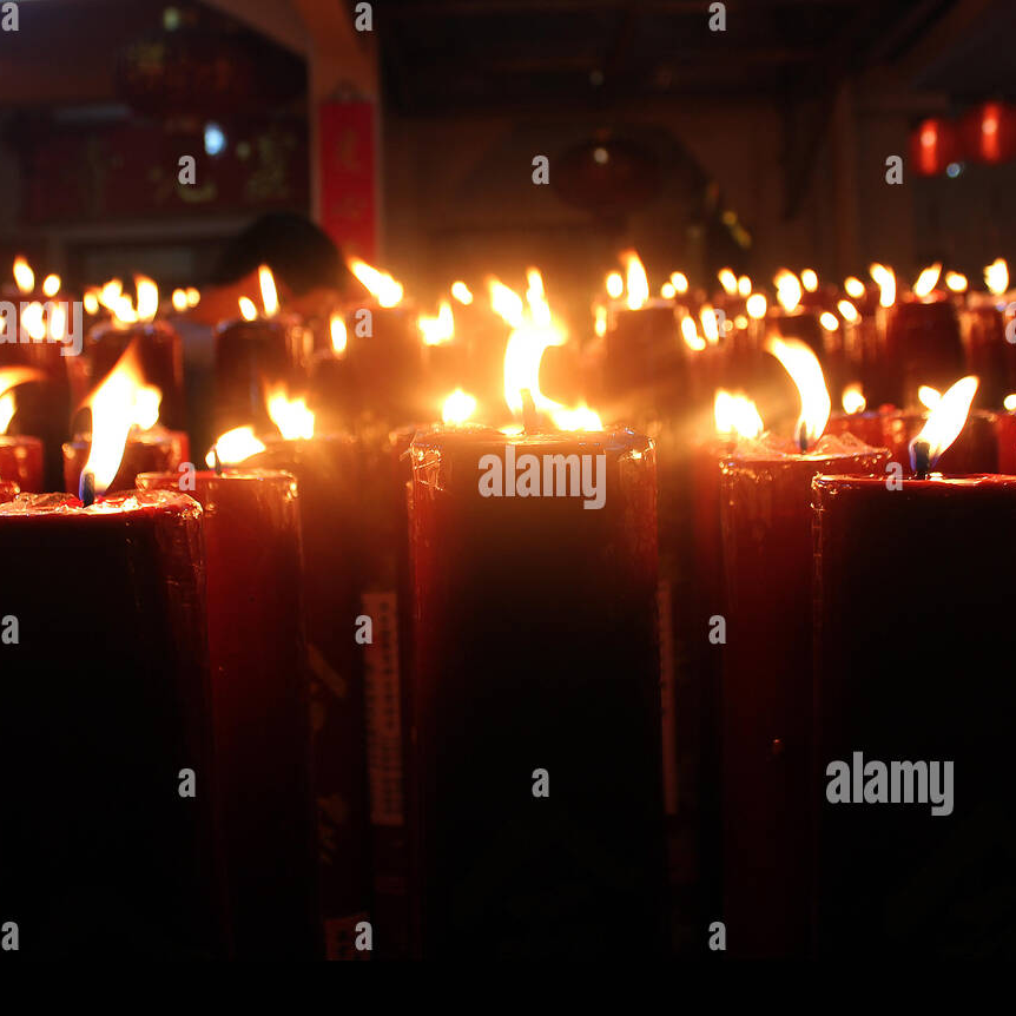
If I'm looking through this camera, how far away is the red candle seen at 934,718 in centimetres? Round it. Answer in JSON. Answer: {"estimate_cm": 47}
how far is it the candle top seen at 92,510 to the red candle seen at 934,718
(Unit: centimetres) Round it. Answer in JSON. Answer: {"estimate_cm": 28}
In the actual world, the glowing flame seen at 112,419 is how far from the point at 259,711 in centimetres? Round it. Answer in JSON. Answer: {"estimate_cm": 12}
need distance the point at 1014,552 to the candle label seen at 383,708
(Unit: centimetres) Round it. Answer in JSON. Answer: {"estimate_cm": 31}
